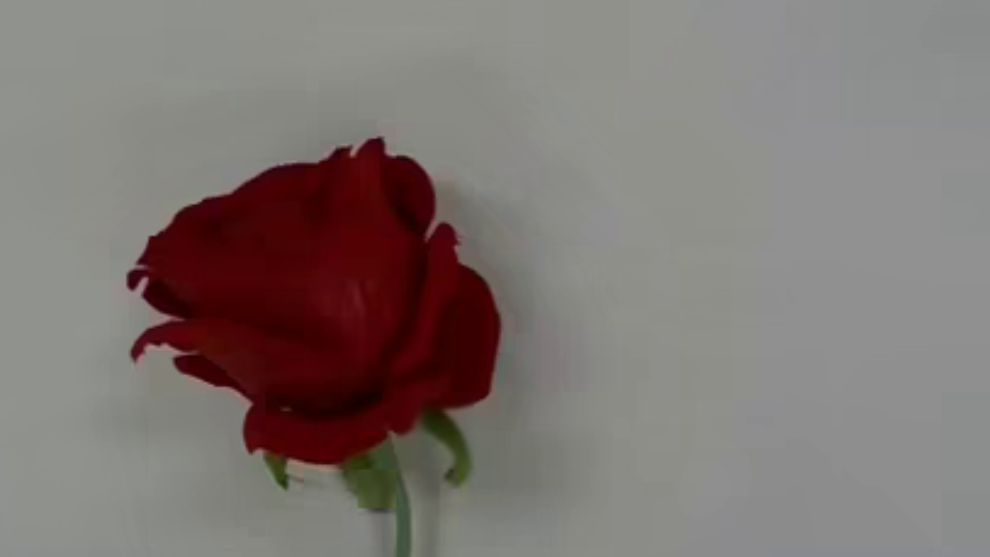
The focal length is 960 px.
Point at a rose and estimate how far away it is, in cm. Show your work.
Location: (329, 297)
Endpoints: (243, 182), (371, 448)
Span in pixels = √((371 - 243)² + (448 - 182)²) = 295 px
Actual span ≈ 7.2 cm
Depth = focal length · actual span / span in pixels = 960 · 7.2 / 295 = 23.4 cm
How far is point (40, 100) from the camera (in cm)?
30.2
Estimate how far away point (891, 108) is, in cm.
25.3
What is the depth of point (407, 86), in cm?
27.9
